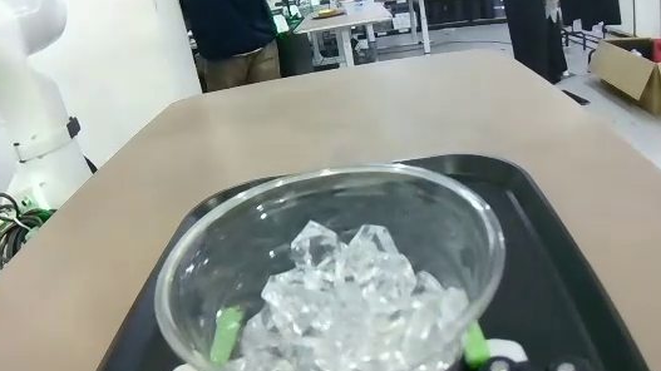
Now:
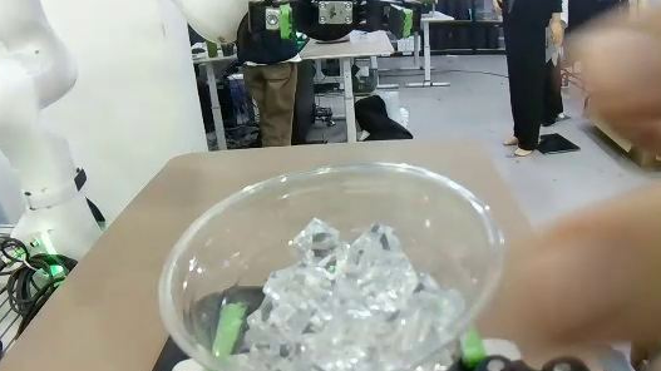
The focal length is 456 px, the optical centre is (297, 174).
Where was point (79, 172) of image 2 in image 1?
[72, 120]
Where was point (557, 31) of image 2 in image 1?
out of view
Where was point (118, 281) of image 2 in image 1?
[113, 200]
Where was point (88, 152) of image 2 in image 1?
[88, 139]
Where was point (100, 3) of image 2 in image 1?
out of view
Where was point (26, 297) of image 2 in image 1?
hidden
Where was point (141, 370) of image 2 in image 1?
[136, 275]
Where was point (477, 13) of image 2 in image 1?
out of view
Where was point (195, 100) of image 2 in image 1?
[193, 77]
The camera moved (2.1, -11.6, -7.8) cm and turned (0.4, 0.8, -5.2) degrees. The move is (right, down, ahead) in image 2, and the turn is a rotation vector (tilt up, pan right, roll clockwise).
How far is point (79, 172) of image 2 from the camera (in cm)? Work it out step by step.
In image 1: (72, 120)
Lens distortion: too large to triangulate
Estimated depth ≈ 77.7 cm
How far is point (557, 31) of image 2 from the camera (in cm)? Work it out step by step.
In image 1: out of view, so can't triangulate
Estimated depth ≈ 266.7 cm
